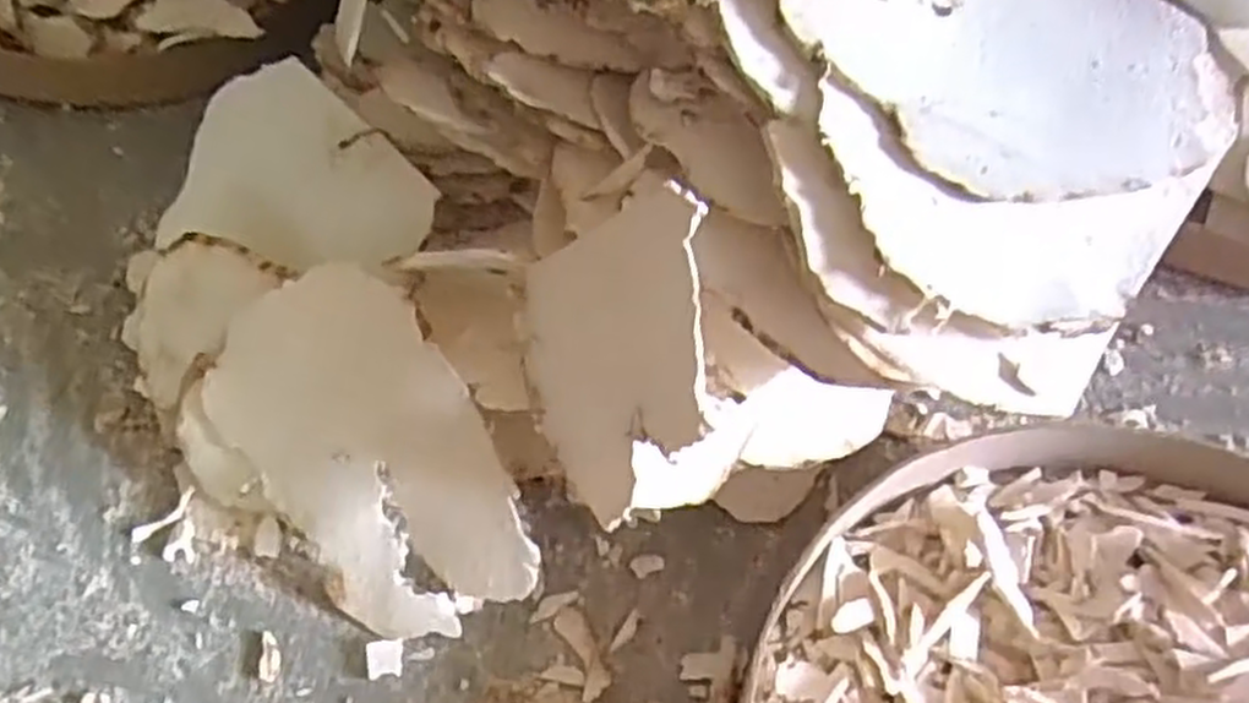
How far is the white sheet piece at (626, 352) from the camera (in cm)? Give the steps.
Endpoints: (626, 200), (621, 520)
Real size ≈ 11.3 cm
Size in the image = √((626 - 621)² + (520 - 200)²) = 320 px
Focal length ≈ 990 px
Distance = focal length × real size / size in the image = 990 × 11.3 / 320 = 35.0 cm
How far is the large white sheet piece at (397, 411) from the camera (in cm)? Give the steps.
Endpoints: (244, 307), (460, 631)
Real size ≈ 16.2 cm
Size in the image = √((460 - 244)² + (631 - 307)²) = 389 px
Distance = focal length × real size / size in the image = 990 × 16.2 / 389 = 41.2 cm
